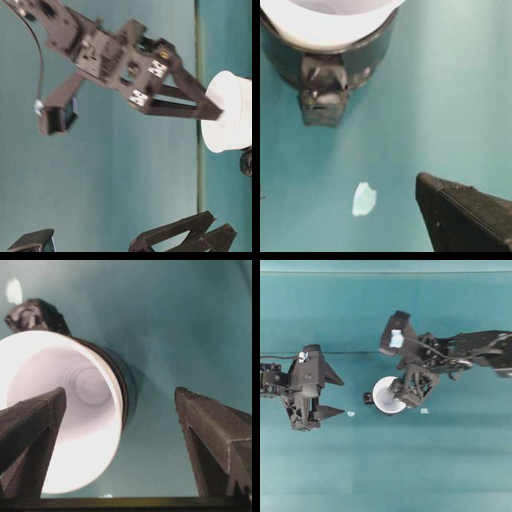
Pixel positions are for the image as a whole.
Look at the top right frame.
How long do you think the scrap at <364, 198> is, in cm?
Maybe 1.9 centimeters.

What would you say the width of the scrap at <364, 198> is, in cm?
Around 1.3 centimeters, I'd say.

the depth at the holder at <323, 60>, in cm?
Maybe 20.9 centimeters.

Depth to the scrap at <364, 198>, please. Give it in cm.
Depth: 25.9 centimeters.

